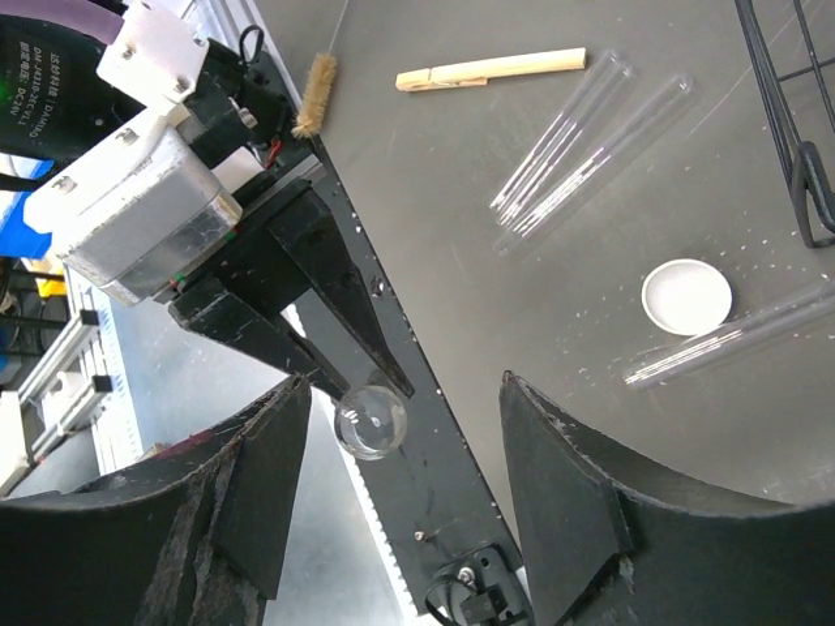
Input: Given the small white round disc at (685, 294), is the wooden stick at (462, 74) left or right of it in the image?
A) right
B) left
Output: B
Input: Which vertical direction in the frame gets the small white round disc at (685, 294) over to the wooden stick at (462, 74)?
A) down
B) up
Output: B
